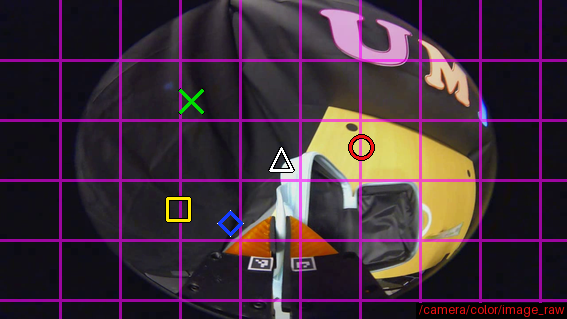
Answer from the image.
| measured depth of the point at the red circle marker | 0.50 meters |
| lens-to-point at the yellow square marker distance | 0.44 meters |
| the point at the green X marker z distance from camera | 0.37 meters |
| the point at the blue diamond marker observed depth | 0.80 meters |
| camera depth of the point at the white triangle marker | 1.05 meters |
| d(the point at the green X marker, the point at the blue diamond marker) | 0.82 meters |
